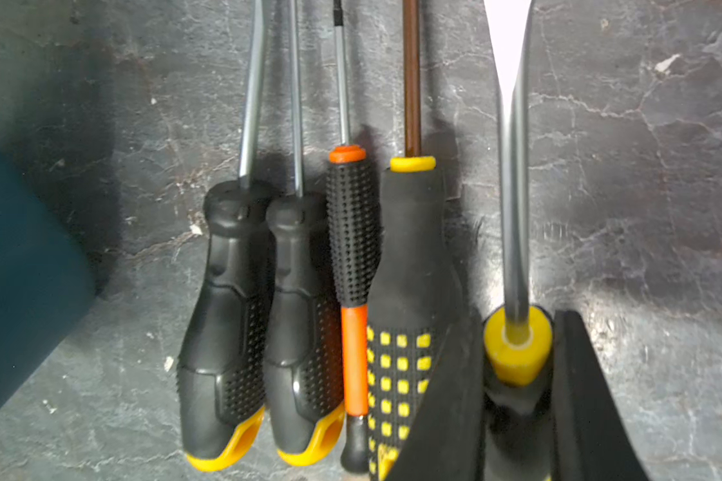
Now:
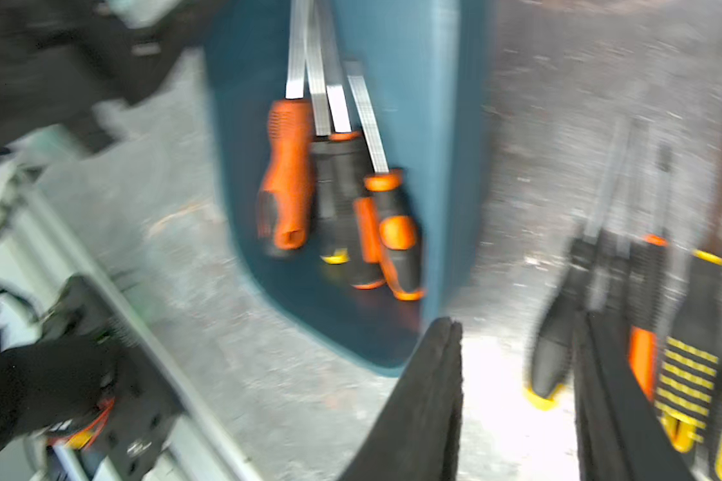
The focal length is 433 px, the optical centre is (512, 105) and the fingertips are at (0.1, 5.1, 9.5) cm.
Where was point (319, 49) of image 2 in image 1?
out of view
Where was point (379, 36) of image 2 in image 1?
out of view
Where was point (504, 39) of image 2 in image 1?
out of view
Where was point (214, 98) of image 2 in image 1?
out of view
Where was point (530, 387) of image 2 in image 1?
[187, 451]
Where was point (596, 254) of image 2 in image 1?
[268, 199]
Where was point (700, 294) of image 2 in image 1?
[398, 233]
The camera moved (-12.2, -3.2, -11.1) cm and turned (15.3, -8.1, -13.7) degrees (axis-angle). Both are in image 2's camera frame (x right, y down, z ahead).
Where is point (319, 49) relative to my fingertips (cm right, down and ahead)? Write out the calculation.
Same point in image 1: out of view, so can't triangulate
Depth ≈ 28.2 cm
Right of the camera ≈ -12.6 cm
Down from the camera ≈ -3.4 cm
From the fingertips = (right, down, depth) − fingertips = (-12.6, -3.4, 28.2) − (0.1, 5.1, 9.5) = (-12.7, -8.5, 18.7) cm
If I closed now, would that point be between the fingertips? no
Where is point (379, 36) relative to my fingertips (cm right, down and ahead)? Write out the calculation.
Same point in image 1: out of view, so can't triangulate
Depth ≈ 27.2 cm
Right of the camera ≈ -8.4 cm
Down from the camera ≈ -4.0 cm
From the fingertips = (right, down, depth) − fingertips = (-8.4, -4.0, 27.2) − (0.1, 5.1, 9.5) = (-8.5, -9.1, 17.7) cm
If I closed now, would that point be between the fingertips? no
